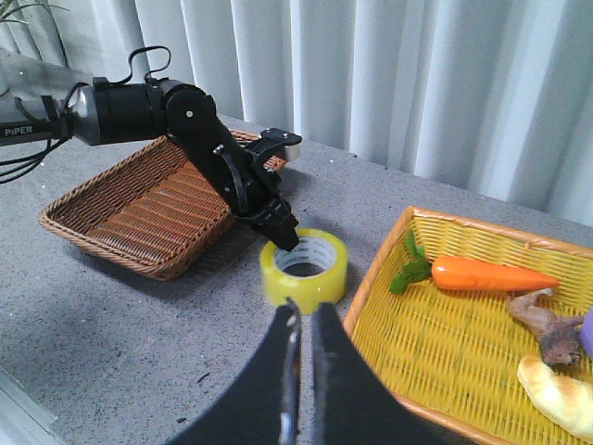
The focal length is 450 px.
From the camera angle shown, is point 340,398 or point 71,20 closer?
point 340,398

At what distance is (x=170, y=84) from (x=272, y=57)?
0.477 m

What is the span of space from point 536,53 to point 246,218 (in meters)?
0.446

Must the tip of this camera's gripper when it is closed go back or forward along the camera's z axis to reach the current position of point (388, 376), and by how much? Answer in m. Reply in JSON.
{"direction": "forward", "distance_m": 0.357}

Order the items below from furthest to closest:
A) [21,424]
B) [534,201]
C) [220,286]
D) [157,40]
[157,40], [534,201], [220,286], [21,424]

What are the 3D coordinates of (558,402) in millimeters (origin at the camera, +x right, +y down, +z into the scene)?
(236, 174, 418)

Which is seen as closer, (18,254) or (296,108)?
(18,254)

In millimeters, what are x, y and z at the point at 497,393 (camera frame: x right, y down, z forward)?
(196, 180, 457)

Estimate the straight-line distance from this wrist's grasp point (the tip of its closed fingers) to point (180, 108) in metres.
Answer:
0.379

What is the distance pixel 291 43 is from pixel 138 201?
1.288ft

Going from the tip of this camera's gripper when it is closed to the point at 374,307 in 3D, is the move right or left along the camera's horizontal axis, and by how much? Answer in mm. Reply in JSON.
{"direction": "right", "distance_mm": 82}

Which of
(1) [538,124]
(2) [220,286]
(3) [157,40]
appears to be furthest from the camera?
(3) [157,40]

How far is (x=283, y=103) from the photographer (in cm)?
95.6

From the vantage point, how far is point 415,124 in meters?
0.787

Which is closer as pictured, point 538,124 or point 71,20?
point 538,124

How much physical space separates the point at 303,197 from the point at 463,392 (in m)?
0.397

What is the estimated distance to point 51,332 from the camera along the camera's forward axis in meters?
0.550

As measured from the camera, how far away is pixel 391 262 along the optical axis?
1.810 ft

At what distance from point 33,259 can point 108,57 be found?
0.681m

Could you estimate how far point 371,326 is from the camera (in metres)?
0.488

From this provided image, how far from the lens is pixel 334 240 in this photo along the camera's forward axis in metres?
0.593

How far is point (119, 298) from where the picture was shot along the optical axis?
1.937ft

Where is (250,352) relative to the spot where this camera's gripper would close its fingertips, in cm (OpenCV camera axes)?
(-5.7, 12.7, 40.0)

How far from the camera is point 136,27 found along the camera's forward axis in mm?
1073

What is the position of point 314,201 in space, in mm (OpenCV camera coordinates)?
(24, -18, 748)

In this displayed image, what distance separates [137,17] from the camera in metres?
1.063

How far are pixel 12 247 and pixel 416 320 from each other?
58.7cm
